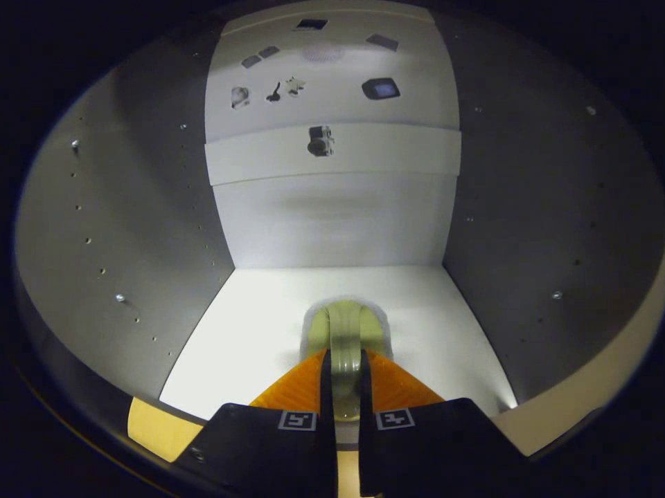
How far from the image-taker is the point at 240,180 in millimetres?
288

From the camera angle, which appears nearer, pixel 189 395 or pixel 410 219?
pixel 189 395

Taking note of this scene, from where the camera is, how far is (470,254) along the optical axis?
25.0 cm

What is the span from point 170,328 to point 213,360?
0.06m

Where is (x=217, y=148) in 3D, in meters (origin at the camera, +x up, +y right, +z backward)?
(0.163, -0.163, -0.261)

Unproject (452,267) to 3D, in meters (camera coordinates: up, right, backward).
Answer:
(-0.030, 0.177, -0.302)

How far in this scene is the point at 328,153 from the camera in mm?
267

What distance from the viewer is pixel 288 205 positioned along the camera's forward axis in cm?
30.5

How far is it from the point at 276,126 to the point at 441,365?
1.203 ft

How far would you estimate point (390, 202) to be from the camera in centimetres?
29.6

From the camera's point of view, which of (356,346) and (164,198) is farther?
(164,198)

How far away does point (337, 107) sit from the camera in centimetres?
23.4

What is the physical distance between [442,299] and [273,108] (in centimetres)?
36.3

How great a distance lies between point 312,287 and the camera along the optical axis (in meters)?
0.30

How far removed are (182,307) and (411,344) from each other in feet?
0.86

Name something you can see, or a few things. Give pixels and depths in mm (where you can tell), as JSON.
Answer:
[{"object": "pale green cup handle", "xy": [345, 346], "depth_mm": 141}, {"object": "cabinet", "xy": [126, 227]}]

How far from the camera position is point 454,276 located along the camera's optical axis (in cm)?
29.4

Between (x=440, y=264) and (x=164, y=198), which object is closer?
(x=164, y=198)
